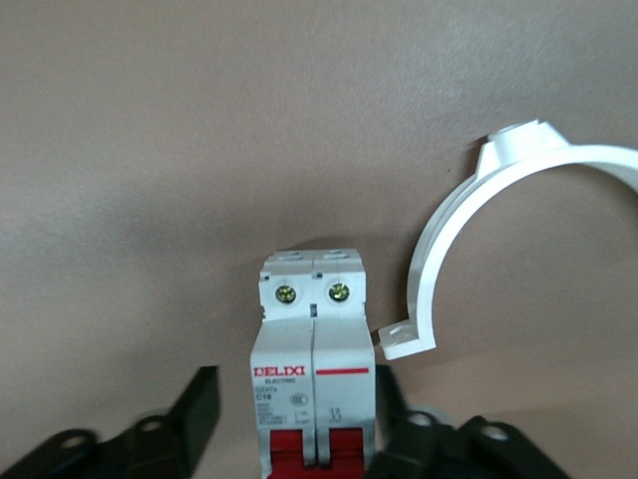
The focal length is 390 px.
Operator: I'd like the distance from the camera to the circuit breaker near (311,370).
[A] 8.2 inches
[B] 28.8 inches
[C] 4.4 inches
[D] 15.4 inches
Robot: C
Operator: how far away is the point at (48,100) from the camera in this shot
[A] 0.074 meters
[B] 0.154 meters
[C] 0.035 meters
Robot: B
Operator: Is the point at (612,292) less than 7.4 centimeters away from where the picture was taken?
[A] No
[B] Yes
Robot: A
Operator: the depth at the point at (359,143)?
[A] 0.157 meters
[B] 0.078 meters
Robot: A
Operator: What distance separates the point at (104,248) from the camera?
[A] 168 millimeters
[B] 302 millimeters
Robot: A
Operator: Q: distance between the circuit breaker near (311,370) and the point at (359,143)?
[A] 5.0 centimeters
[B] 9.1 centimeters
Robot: B
